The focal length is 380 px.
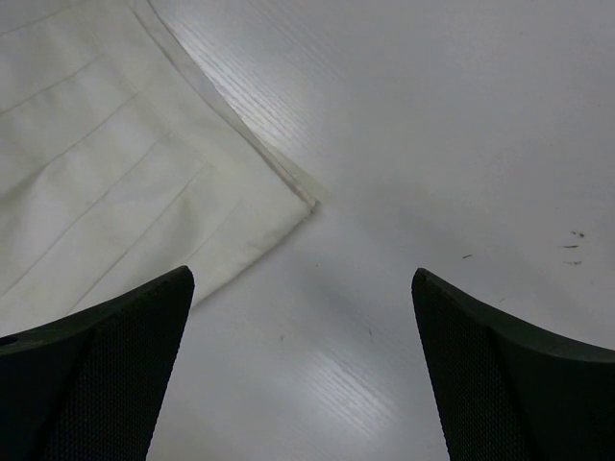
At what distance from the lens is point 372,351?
12.17 inches

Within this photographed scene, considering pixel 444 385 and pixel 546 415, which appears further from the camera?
pixel 444 385

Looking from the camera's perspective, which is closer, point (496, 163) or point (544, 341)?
point (544, 341)

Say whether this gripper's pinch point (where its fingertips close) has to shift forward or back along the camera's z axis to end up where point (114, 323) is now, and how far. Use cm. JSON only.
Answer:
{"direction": "back", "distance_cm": 5.6}

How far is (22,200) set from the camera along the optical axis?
26.2 centimetres

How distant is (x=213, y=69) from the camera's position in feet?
0.902

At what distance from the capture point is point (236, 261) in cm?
29.1

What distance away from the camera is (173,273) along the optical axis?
13.7cm

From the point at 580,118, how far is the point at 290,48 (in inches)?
8.71

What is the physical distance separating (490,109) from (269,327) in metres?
0.239

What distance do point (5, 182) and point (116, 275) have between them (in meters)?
0.098

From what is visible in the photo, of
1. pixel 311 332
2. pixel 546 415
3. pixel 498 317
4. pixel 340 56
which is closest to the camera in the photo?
pixel 546 415

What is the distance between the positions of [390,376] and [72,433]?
0.273 metres

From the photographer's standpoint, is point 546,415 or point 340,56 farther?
point 340,56

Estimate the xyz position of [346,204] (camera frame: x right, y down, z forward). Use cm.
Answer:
(2.3, -1.8, 29.0)

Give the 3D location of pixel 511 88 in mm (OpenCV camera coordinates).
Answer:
(144, -102, 275)

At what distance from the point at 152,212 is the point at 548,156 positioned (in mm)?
301

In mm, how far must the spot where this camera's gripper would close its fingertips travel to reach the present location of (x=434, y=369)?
59

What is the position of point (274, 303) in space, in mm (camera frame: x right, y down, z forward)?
(-33, 60, 303)

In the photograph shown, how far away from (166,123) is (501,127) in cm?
24.8

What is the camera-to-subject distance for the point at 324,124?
0.921 ft

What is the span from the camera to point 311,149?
11.18 inches

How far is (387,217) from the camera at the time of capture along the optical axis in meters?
0.291

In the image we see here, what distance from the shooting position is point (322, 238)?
0.966 ft

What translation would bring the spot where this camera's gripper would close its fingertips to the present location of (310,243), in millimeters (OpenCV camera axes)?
(2, -7, 146)

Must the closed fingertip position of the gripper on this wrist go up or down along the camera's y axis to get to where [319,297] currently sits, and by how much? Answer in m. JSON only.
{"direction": "down", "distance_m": 0.036}

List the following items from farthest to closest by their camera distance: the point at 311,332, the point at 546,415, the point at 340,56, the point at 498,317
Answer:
the point at 311,332 → the point at 340,56 → the point at 498,317 → the point at 546,415
